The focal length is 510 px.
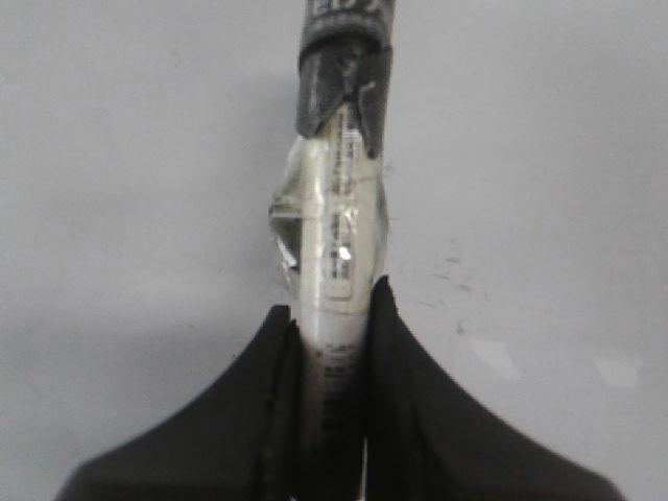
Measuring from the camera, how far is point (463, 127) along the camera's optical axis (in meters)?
0.163

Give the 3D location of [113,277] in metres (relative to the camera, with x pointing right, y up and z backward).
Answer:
(-0.084, -0.019, -0.195)

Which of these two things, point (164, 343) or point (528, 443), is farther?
point (164, 343)

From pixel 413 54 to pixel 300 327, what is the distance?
95 mm

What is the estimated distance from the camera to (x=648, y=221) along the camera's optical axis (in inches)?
6.74

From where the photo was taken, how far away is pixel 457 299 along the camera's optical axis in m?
0.189

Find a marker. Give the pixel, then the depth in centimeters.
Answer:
(336,224), 9.9 centimeters

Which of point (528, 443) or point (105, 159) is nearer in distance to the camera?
point (528, 443)

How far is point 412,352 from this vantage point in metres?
0.095

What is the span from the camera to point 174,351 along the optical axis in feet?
0.680

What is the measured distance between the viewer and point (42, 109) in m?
0.170

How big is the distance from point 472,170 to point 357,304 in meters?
0.087

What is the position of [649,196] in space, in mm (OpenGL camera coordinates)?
(102, 10, -168)

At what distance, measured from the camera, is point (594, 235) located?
17.5cm

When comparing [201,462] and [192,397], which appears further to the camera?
[192,397]

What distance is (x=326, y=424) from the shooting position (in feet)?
0.313

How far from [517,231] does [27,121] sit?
16.9 centimetres

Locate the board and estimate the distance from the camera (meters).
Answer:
[125, 158], 0.175 meters
